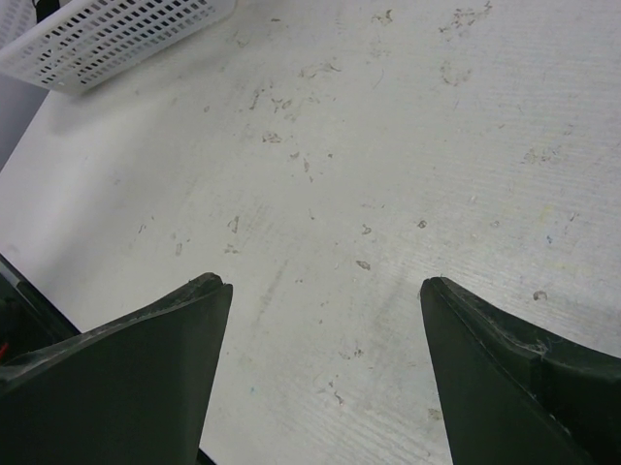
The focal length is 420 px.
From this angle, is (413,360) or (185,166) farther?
(185,166)

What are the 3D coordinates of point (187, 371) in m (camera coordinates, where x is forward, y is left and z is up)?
(0.112, 0.032, -0.037)

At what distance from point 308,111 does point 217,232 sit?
12.3cm

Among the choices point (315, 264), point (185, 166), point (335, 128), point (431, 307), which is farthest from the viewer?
point (185, 166)

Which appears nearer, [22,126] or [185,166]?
[185,166]

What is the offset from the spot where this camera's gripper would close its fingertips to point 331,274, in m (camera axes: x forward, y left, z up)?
(0.129, -0.009, -0.010)

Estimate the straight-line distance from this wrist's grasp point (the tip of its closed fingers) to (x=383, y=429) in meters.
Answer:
0.124

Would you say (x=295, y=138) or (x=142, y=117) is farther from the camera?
(x=142, y=117)

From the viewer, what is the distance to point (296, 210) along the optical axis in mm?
313

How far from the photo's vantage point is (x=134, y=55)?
495mm

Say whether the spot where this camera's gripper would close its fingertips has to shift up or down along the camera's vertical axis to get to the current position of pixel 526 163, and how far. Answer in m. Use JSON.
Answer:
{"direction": "up", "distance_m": 0.058}

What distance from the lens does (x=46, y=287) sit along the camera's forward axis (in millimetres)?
452

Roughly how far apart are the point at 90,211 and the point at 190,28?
226 millimetres

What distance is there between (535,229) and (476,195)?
0.127ft

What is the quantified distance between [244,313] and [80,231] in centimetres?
25.6

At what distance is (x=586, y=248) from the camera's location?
206mm

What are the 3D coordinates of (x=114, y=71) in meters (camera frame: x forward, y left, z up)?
(0.520, 0.238, 0.196)

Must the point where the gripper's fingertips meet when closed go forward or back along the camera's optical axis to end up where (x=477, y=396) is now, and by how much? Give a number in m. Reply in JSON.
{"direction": "back", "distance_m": 0.056}

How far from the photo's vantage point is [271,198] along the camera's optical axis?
33.0 cm

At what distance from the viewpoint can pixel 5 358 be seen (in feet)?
1.384

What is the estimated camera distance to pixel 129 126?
0.478 meters

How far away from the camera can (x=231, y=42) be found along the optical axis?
435mm

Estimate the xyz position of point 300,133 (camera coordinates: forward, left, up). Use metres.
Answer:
(0.338, 0.008, 0.080)

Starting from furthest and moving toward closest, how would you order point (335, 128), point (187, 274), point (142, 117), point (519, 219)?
1. point (142, 117)
2. point (187, 274)
3. point (335, 128)
4. point (519, 219)

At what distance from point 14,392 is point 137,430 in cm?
3.7

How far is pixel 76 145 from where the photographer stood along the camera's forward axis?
0.530m

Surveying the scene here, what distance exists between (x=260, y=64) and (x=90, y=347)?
0.362 metres
